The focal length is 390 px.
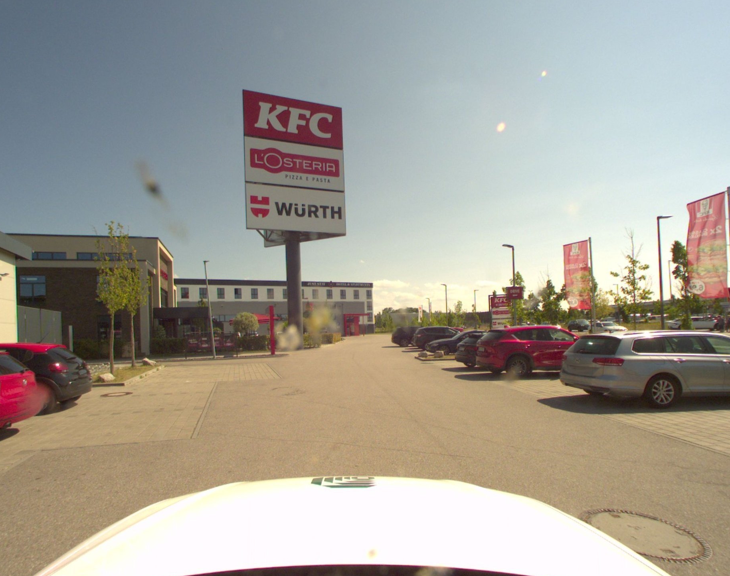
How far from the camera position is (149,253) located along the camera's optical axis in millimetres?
31251

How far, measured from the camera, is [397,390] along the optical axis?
994 centimetres

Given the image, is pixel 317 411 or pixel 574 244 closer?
pixel 317 411

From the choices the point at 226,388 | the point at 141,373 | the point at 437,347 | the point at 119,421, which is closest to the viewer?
the point at 119,421

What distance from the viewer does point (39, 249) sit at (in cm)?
2873

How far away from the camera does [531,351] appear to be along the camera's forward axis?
12.3 m

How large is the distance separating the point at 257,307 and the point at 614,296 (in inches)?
2212

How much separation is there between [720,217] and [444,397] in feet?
48.5

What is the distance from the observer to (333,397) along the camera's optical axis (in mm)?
8917

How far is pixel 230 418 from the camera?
6796 mm

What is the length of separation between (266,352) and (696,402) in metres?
25.0

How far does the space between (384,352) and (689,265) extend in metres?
16.2

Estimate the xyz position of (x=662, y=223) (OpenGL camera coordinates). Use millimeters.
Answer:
(16292, 3405, -23221)

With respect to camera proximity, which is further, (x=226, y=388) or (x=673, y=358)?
(x=226, y=388)

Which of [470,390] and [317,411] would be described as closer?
[317,411]

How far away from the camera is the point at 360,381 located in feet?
38.8

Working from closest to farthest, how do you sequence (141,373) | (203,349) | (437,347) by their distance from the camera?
1. (141,373)
2. (437,347)
3. (203,349)

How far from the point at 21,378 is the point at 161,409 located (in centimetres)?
274

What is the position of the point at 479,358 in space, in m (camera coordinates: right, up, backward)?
(3.77, -2.37, -13.08)

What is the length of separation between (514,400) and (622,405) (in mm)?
1912

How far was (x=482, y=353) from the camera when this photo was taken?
509 inches

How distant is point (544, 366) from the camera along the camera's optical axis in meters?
12.4

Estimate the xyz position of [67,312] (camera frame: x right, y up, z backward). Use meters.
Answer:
(-21.16, -1.70, -25.89)
